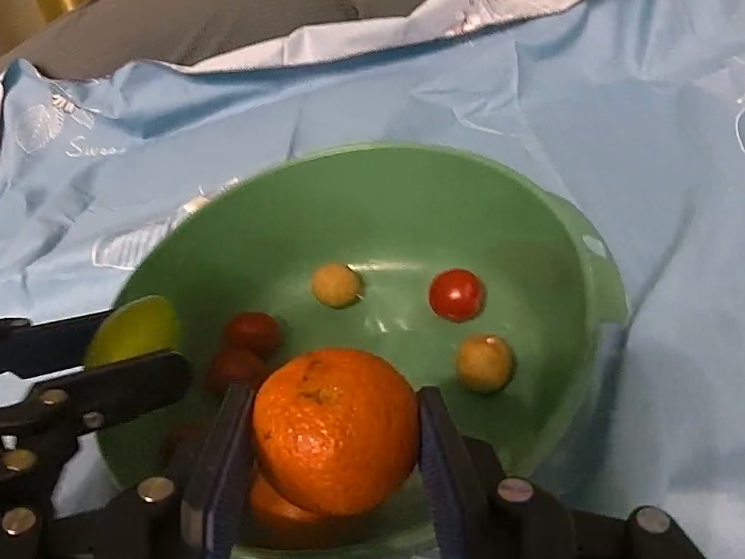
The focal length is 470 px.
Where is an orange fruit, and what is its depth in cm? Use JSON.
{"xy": [335, 418], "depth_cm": 9.9}
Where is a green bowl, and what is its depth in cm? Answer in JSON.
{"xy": [399, 213], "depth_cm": 25.2}
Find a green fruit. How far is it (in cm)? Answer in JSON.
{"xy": [146, 324], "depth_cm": 14.9}
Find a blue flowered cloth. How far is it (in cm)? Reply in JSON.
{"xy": [669, 87], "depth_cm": 36.8}
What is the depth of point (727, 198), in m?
0.25
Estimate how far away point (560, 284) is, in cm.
17.6
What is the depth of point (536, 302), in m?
0.20
